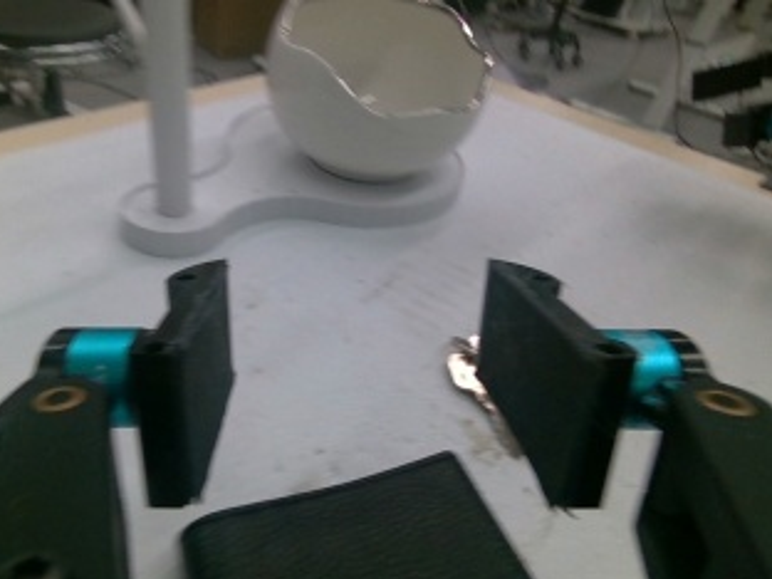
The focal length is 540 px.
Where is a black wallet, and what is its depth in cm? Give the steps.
Pixel: (387, 533)
Edges: (194, 523), (496, 523)
Size in the image = 496 - 194 = 302 px
Real size ≈ 9.2 cm
Distance = focal length · real size / size in the image = 540 · 9.2 / 302 = 16.5 cm
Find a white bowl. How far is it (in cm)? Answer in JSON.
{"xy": [377, 63], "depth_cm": 37.3}
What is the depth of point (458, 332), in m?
0.263
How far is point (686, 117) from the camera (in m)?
2.618
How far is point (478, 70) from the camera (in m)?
0.324
